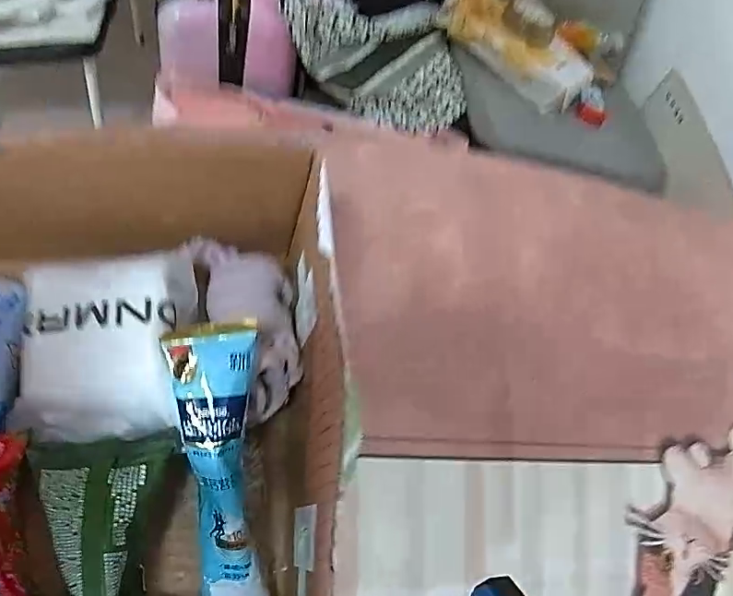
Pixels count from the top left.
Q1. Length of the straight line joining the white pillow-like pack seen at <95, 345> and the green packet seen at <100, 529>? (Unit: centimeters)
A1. Around 8.8 cm

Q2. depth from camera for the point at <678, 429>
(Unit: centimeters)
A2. Around 39.1 cm

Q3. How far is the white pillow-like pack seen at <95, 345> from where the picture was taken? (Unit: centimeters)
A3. Around 24.8 cm

